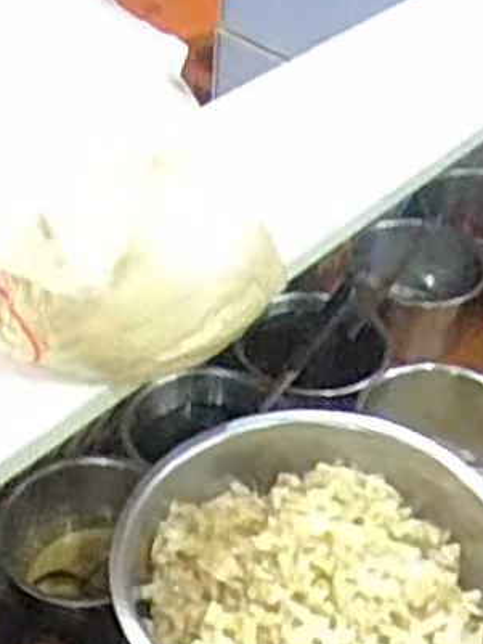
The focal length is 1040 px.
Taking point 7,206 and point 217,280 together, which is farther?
point 217,280

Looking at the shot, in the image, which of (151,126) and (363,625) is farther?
(363,625)

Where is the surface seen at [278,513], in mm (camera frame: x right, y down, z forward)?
(24, 121, 653)

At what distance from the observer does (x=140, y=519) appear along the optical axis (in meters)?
0.649

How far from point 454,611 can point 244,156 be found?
0.798 meters

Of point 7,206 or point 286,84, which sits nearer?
point 7,206

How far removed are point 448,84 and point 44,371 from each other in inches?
32.94

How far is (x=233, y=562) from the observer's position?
61.9cm

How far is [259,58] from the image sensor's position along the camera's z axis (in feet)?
5.791

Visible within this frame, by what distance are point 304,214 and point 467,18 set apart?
1.390 ft

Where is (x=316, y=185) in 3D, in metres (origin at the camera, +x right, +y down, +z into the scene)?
(0.102, -0.180, 1.441)

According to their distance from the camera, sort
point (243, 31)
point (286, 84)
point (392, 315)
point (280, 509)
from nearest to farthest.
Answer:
point (280, 509), point (392, 315), point (286, 84), point (243, 31)

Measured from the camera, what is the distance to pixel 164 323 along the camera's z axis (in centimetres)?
57.7

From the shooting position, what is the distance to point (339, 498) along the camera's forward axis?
0.675 metres

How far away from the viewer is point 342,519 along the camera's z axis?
66.5cm

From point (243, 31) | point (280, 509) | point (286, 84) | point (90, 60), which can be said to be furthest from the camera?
point (243, 31)

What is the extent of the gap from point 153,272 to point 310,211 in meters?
0.938

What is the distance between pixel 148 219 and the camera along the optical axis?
561mm

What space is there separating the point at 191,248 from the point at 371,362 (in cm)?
40.1

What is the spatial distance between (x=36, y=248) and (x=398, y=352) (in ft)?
1.626

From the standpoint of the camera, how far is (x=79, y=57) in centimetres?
53.4

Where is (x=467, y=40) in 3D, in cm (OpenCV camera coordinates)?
(24.6, -30.1, 118.3)

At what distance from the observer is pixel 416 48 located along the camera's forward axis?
1154 millimetres
